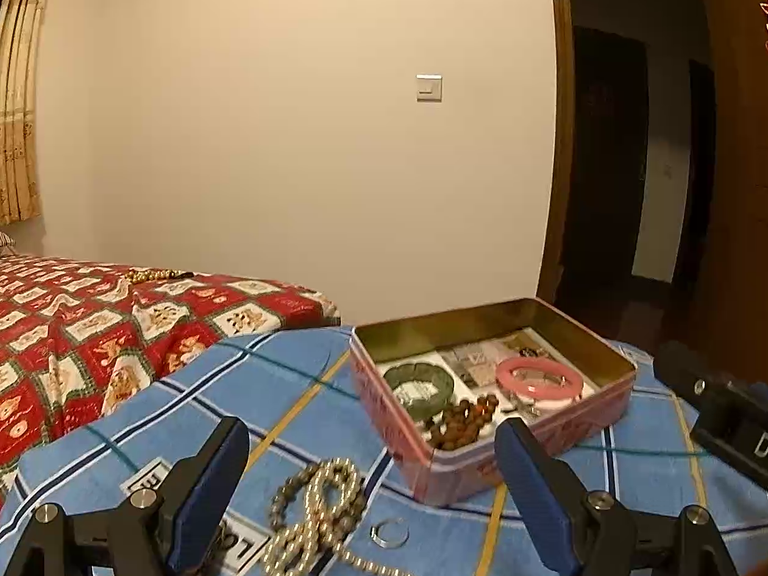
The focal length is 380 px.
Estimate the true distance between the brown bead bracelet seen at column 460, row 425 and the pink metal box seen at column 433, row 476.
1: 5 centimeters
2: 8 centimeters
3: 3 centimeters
1
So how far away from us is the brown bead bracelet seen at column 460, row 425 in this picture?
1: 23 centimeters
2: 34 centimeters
1
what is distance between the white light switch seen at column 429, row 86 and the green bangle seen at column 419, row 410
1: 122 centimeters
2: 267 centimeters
1
